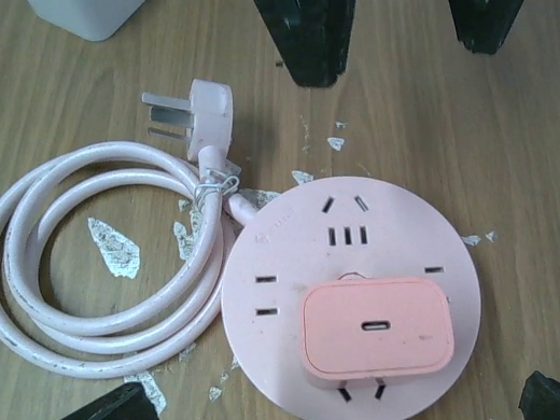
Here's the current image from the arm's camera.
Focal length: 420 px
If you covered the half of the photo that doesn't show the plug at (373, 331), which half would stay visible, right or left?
right
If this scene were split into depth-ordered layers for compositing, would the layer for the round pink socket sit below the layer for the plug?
yes
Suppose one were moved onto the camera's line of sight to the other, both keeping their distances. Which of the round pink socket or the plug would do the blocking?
the plug
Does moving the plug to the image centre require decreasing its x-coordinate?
yes
